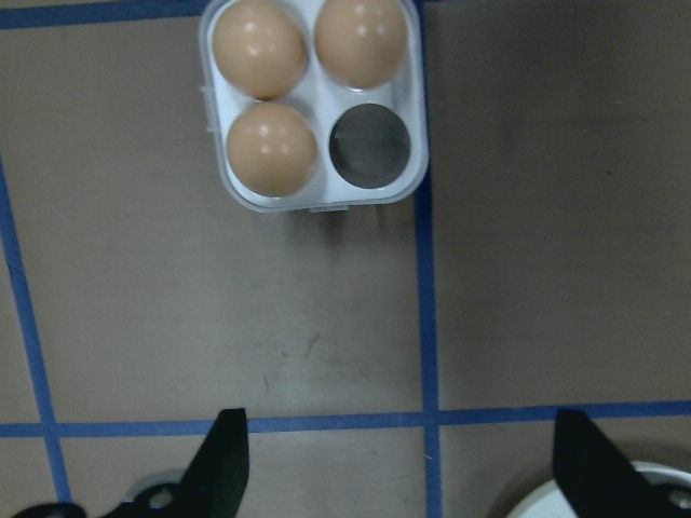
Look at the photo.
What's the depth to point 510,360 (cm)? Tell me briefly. It's about 31.6 centimetres away.
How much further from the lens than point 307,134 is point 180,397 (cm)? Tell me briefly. My estimate is 9.3 centimetres.
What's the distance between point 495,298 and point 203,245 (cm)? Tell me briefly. About 18.3 centimetres, straight-line.
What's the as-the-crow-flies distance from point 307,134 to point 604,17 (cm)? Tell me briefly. About 18.0 centimetres.
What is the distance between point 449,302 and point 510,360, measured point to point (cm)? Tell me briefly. Around 5.5 centimetres.
